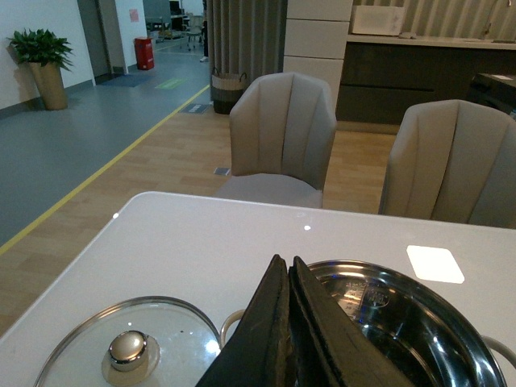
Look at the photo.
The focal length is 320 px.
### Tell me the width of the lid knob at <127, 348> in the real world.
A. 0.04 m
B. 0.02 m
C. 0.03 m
A.

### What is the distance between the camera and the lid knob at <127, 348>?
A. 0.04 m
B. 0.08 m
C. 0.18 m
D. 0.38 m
D.

